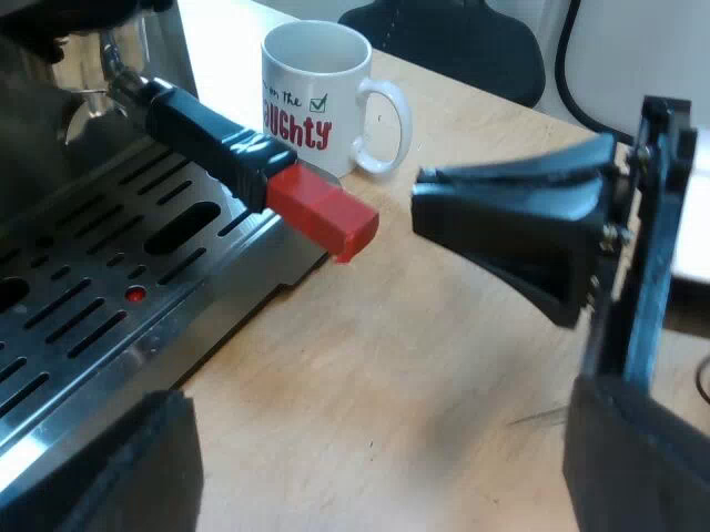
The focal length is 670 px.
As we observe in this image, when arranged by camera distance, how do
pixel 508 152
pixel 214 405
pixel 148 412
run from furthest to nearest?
pixel 508 152 > pixel 214 405 > pixel 148 412

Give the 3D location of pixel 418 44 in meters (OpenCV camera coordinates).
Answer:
(0.087, -0.380, 1.078)

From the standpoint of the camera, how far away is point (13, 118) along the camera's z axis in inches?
14.11

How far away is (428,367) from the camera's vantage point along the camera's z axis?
1.368 ft

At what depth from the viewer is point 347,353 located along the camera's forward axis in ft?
1.373

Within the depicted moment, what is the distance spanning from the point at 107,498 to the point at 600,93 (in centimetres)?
142.3

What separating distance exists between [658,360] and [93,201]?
0.367 meters

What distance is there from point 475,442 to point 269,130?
284 mm

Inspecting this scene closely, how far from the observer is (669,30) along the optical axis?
1.210m

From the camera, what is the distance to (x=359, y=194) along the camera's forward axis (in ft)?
1.731

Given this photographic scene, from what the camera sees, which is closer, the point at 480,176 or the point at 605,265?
the point at 605,265

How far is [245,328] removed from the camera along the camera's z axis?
424mm

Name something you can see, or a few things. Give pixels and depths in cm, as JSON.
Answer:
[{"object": "white ceramic mug", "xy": [315, 89], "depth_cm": 47.1}, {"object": "metal holder", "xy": [211, 137], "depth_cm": 28.7}, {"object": "stainless-steel espresso machine", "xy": [56, 77], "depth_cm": 30.2}, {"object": "pale wooden worktop", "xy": [444, 399], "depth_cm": 40.1}]

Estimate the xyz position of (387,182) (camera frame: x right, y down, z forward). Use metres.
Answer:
(0.019, -0.081, 0.543)

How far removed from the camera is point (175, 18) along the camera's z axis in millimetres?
429

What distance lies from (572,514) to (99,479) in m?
0.323

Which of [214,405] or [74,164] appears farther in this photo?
[74,164]

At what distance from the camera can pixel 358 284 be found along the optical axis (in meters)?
0.460
